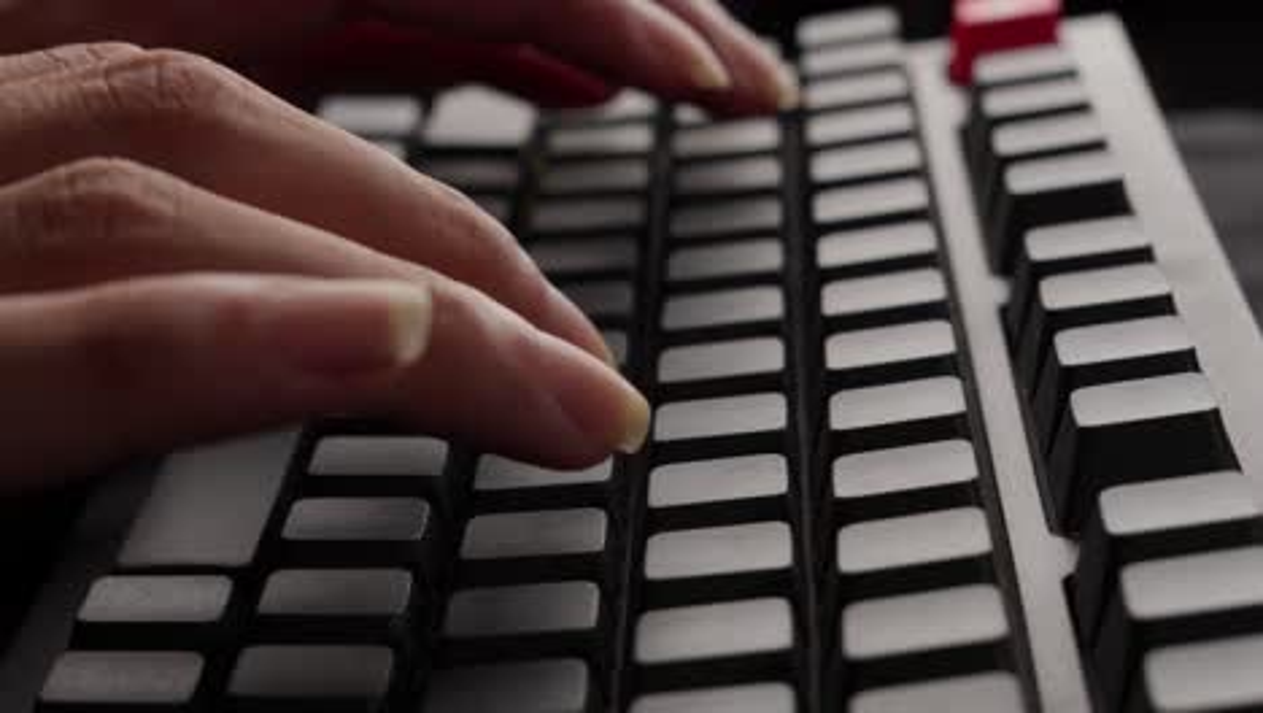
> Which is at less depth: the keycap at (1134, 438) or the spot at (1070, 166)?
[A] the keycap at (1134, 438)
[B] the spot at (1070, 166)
[A] the keycap at (1134, 438)
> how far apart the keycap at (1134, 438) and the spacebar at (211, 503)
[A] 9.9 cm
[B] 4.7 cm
[A] 9.9 cm
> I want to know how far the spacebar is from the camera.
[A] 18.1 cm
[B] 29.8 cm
[B] 29.8 cm
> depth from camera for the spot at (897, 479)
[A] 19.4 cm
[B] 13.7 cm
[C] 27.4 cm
[C] 27.4 cm
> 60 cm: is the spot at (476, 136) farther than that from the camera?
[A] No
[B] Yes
[A] No
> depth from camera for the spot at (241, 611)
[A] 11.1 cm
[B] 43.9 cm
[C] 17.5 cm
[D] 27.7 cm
[D] 27.7 cm
